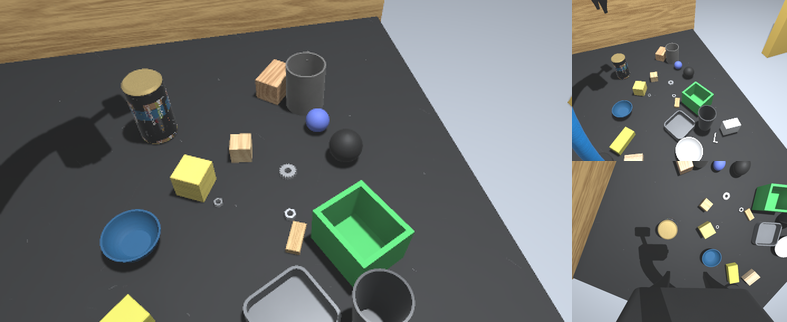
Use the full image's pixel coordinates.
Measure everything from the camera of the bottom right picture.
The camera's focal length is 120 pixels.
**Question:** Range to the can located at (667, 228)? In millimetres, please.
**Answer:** 392mm

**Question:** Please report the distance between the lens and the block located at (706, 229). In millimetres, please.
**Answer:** 470mm

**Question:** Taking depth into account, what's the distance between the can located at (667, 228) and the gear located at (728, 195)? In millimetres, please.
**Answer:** 283mm

